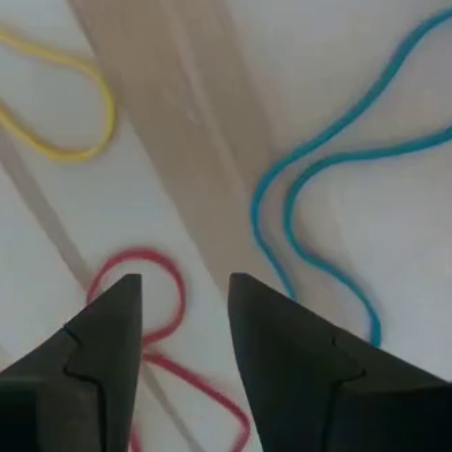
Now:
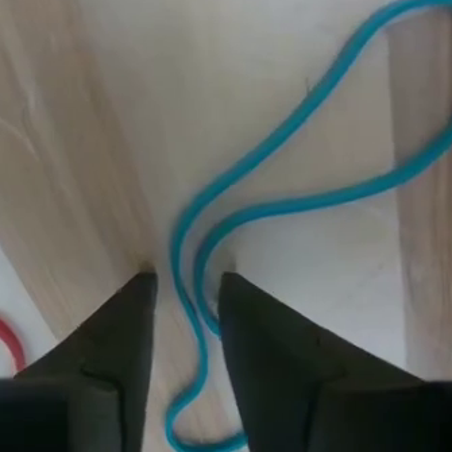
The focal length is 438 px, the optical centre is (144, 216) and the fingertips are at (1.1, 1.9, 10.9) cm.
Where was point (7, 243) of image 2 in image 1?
[176, 197]
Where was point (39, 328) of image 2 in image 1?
[197, 264]
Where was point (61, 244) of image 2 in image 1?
[216, 194]
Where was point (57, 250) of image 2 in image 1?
[213, 199]
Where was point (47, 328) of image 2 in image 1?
[203, 264]
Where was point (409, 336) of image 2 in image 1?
out of view
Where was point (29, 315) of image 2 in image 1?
[190, 255]
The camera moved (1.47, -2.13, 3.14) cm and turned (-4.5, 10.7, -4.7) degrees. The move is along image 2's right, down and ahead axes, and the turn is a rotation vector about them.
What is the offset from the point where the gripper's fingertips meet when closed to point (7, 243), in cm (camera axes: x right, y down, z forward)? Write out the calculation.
Same point in image 1: (176, 197)
Lens distortion: small
Without the rotation = (176, 197) rotated by (4.5, -10.7, 4.7) degrees = (97, 161)
Parallax in x = 97 - 7 = 90 px
Pixels from centre = 97 - 144 = -47 px
Depth = (focal length * move right - pixels from centre * move ahead) / parallax = (438 * 1.47 - (-47) * 3.14) / 90 = (643.86 - (-147.58)) / 90 = 791.44 / 90 = 8.8 cm
Right of the camera = (x - centre x) * depth / focal length = (7 - 144) * 8.8 / 438 = -2.8 cm
Down from the camera = (y - centre y) * depth / focal length = (243 - 216) * 8.8 / 438 = 0.5 cm
Offset = (right, down, depth) - fingertips = (-2.8, 0.5, 8.8) - (1.1, 1.9, 10.9) = (-3.9, -1.4, -2.1) cm
Between the fingers? no
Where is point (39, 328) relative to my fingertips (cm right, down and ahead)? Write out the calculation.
Same point in image 1: (197, 264)
Lens distortion: small
Without the rotation = (197, 264) rotated by (4.5, -10.7, 4.7) degrees = (112, 230)
Parallax in y = 230 - 328 = -98 px
Pixels from centre = 230 - 216 = 14 px
Depth = (focal length * move down - pixels from centre * move ahead) / parallax = (438 * (-2.13) - 14 * 3.14) / (-98) = (-932.94 - 43.96) / (-98) = -976.9 / (-98) = 10.0 cm
Right of the camera = (x - centre x) * depth / focal length = (39 - 144) * 10.0 / 438 = -2.4 cm
Down from the camera = (y - centre y) * depth / focal length = (328 - 216) * 10.0 / 438 = 2.6 cm
Offset = (right, down, depth) - fingertips = (-2.4, 2.6, 10.0) - (1.1, 1.9, 10.9) = (-3.5, 0.7, -0.9) cm
Between the fingers? maybe
